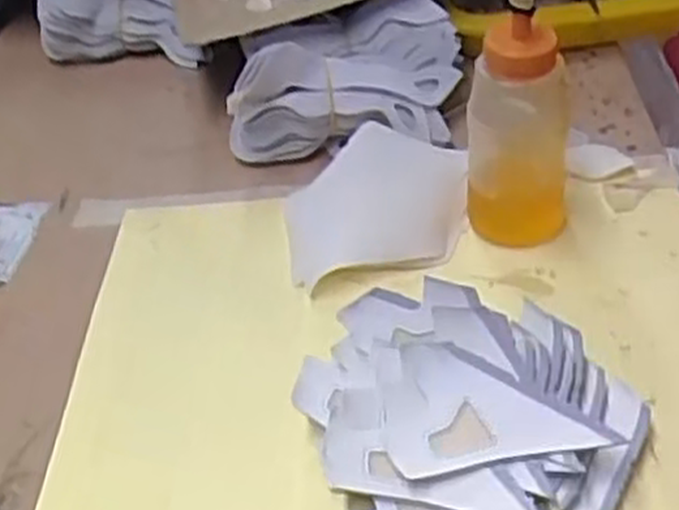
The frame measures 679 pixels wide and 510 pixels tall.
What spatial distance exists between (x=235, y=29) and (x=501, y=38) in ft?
0.68

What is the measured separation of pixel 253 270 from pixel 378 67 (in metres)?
0.15

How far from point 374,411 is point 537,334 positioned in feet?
0.26

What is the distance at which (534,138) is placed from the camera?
0.46 meters

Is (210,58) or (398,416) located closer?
(398,416)

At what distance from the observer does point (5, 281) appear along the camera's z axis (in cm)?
51.8

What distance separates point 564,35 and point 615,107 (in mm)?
70

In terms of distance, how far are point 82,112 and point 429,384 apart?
0.35m

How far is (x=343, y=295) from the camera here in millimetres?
480

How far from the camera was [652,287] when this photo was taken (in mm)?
468

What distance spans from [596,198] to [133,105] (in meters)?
0.31

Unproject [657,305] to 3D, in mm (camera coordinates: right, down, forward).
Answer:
(155, 25, 459)

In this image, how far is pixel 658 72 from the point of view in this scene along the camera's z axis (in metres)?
0.75

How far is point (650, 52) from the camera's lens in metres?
0.73

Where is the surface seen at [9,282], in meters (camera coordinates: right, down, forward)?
(-0.177, 0.015, 0.519)

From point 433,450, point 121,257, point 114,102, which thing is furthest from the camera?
point 114,102

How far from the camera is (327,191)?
52.3cm

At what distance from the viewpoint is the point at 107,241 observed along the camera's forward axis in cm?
53.9

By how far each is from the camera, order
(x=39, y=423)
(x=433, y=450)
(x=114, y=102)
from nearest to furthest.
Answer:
1. (x=433, y=450)
2. (x=39, y=423)
3. (x=114, y=102)

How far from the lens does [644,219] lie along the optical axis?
1.655 ft

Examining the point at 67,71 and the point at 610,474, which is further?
the point at 67,71

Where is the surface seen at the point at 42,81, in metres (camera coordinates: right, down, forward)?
(-0.209, -0.122, 0.672)

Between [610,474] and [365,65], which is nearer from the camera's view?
[610,474]
